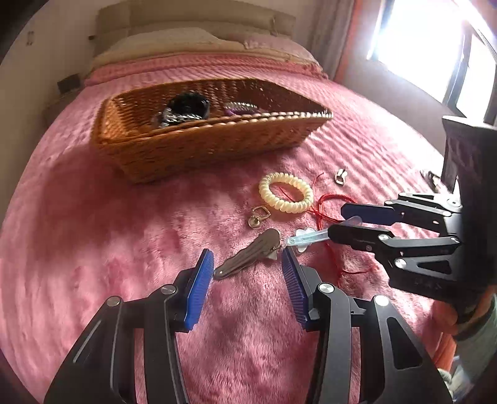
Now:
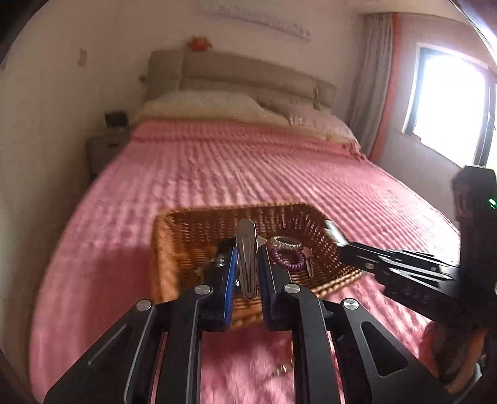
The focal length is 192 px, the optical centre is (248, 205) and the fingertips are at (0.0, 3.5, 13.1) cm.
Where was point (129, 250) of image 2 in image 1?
[82, 145]
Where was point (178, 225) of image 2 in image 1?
[127, 104]
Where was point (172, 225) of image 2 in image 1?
[122, 106]
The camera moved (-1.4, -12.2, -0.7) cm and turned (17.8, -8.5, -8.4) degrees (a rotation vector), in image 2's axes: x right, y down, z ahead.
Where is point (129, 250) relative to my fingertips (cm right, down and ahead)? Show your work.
Match in image 1: (82, 145)
Lens distortion: too large to triangulate
Estimated depth ≈ 25.7 cm
Right of the camera ≈ -18.9 cm
Down from the camera ≈ 7.2 cm
Offset = (right, down, depth) − fingertips = (-18.9, 7.2, 25.7) − (0.0, 3.5, 13.1) = (-18.9, 3.7, 12.6) cm
Between the fingers? no
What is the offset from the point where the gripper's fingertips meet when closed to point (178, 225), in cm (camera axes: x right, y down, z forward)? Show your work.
Match in image 1: (127, 104)
Lens distortion: too large to triangulate
Estimated depth ≈ 27.6 cm
Right of the camera ≈ -10.6 cm
Down from the camera ≈ 3.1 cm
Offset = (right, down, depth) − fingertips = (-10.6, 3.1, 27.6) − (0.0, 3.5, 13.1) = (-10.6, -0.4, 14.5) cm
Between the fingers? no
